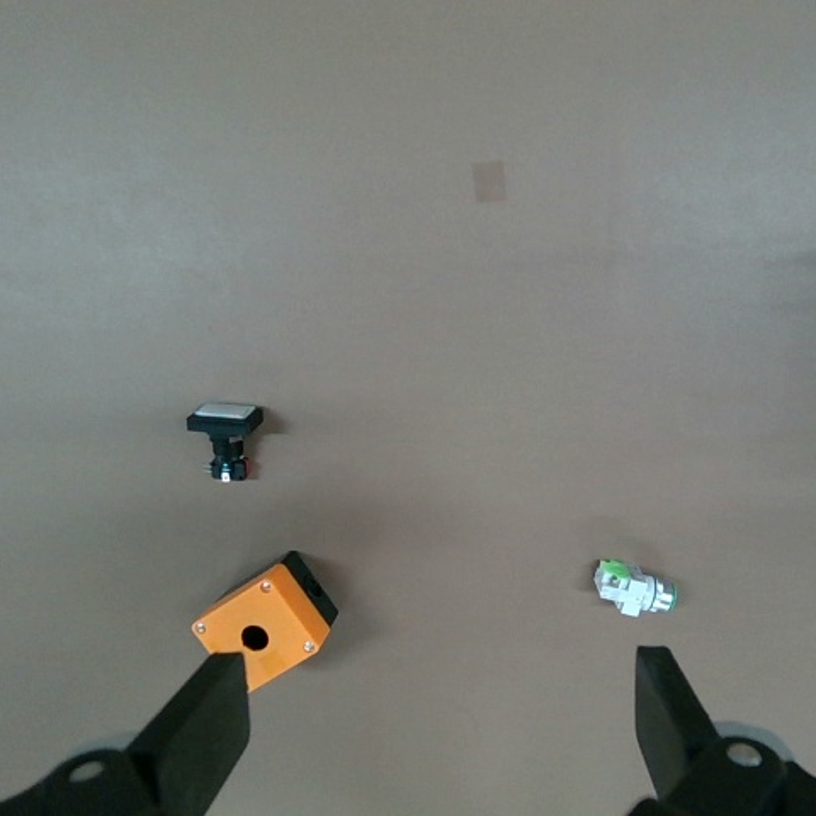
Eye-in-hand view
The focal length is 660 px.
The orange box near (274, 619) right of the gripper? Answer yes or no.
No.
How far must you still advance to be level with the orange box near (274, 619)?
0.336 m in the pointing direction.
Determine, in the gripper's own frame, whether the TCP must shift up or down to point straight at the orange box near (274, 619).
You'd move down.
